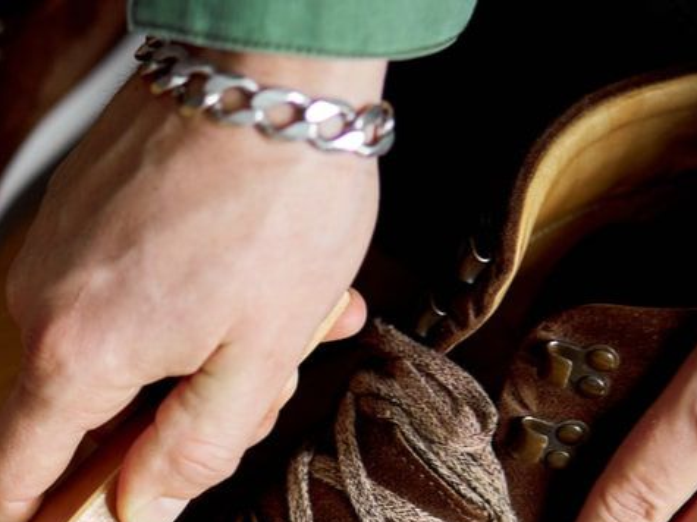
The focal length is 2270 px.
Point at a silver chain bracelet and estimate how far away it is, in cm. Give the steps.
Pixel: (263, 103)
Edges: (140, 65), (393, 141)
Apparent span = sqrt((393 - 140)**2 + (141 - 65)**2) = 264 px
Actual span ~ 6.3 cm
Depth = focal length * actual span / apparent span = 2270 * 6.3 / 264 = 54.2 cm
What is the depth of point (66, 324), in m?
0.56
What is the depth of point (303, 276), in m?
0.55
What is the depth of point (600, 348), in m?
0.59
